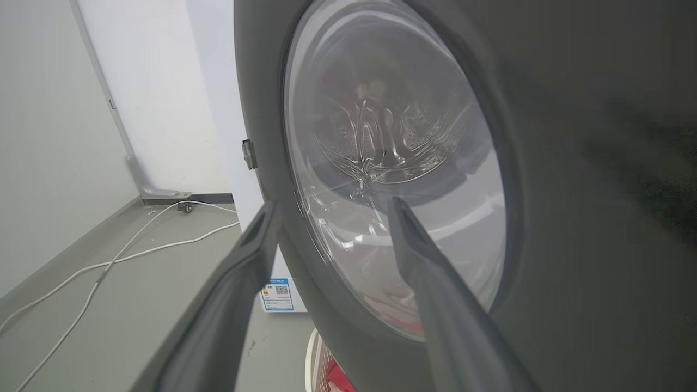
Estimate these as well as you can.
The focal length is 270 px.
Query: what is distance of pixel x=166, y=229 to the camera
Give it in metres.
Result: Pixel x=166, y=229 sits about 1.042m away.
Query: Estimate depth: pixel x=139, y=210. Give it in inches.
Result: Roughly 45.2in from the viewpoint.
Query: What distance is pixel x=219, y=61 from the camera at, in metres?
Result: Maybe 0.386m.
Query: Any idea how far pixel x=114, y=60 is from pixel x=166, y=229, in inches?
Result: It's about 25.4in.
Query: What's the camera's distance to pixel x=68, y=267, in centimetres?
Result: Roughly 84.5cm.
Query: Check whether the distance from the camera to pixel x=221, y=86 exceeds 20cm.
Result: Yep.
